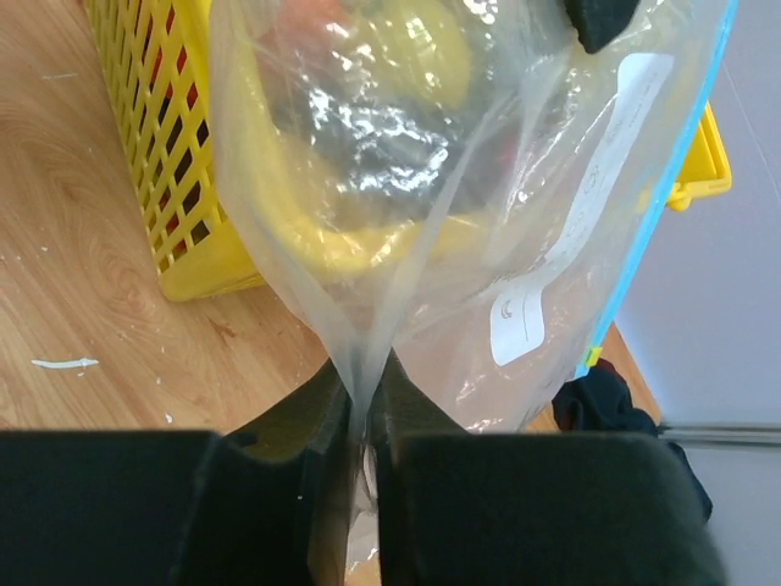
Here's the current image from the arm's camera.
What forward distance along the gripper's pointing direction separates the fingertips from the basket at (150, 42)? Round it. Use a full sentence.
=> Ignoring sideways offset, the basket at (150, 42) is ahead of the fingertips along the approach axis by 7 inches.
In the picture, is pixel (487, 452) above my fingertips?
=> No.
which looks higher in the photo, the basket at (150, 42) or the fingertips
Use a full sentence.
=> In the photo, the basket at (150, 42) appears higher than the fingertips.
